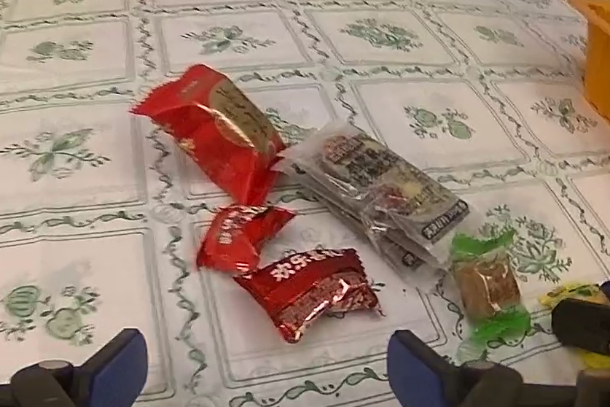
Measuring in pixels up from the bottom edge of the photo, is the dark red snack packet seen at <233, 141> at a lesser height than the small red candy seen at <233, 241>? Answer in JSON. Answer: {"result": "no"}
In pixel coordinates where y counts downward from the top row, which of the dark red snack packet seen at <233, 141> or the small red candy seen at <233, 241> has the larger y value? Answer in JSON. Answer: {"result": "the small red candy"}
